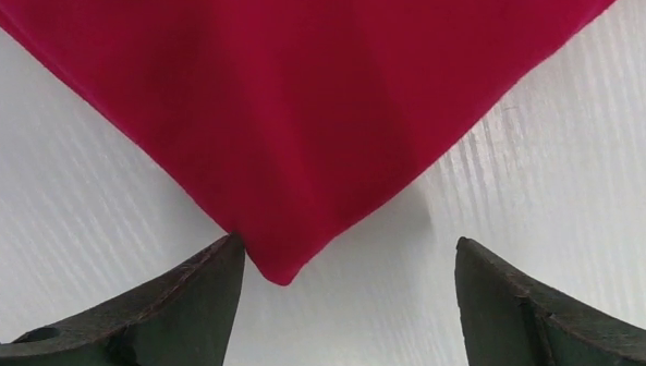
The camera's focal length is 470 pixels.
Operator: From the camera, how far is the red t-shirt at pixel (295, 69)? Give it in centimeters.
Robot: 13.8 cm
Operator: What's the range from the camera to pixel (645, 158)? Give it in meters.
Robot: 0.160 m
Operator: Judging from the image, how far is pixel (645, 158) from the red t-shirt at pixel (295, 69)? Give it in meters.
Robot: 0.127 m
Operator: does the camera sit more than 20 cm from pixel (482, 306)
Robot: no
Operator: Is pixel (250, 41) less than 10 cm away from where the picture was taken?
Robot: no
